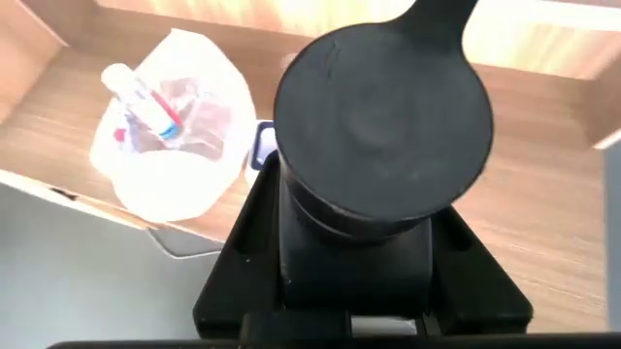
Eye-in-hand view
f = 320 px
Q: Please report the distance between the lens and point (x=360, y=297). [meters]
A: 0.075
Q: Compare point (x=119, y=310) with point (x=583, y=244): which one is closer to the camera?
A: point (x=583, y=244)
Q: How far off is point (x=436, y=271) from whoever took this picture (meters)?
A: 0.079
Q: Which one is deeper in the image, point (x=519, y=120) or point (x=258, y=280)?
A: point (x=519, y=120)
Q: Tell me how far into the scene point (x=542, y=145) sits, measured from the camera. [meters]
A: 0.502
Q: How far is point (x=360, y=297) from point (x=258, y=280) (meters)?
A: 0.025
